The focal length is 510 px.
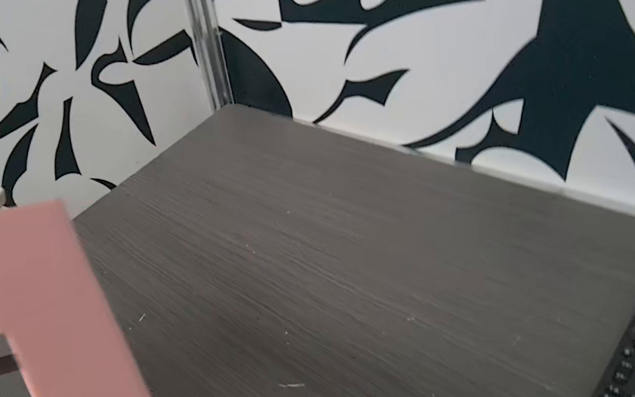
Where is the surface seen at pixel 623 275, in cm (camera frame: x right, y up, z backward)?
(25.1, -6.7, -51.0)

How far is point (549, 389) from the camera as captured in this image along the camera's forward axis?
0.426 meters

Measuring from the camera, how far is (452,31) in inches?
25.12

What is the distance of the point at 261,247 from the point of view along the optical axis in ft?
1.931

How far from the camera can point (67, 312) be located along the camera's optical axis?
5.89 inches

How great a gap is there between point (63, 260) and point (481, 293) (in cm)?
42.3

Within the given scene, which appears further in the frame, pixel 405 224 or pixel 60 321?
pixel 405 224

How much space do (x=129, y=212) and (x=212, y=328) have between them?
10.21 inches

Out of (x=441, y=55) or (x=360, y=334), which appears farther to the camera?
(x=441, y=55)

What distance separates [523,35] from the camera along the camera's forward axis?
0.598 m

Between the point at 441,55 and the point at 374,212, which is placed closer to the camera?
the point at 374,212

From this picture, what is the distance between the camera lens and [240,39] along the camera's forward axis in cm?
84.1

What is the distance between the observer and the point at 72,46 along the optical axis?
2.294ft

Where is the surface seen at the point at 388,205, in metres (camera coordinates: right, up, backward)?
(0.073, -0.012, -0.620)

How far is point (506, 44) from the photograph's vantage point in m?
0.612

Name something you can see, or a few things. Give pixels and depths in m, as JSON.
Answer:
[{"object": "upright pink panel", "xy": [67, 352], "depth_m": 0.144}]

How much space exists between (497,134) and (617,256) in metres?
0.186

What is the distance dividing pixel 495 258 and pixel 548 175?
153 millimetres
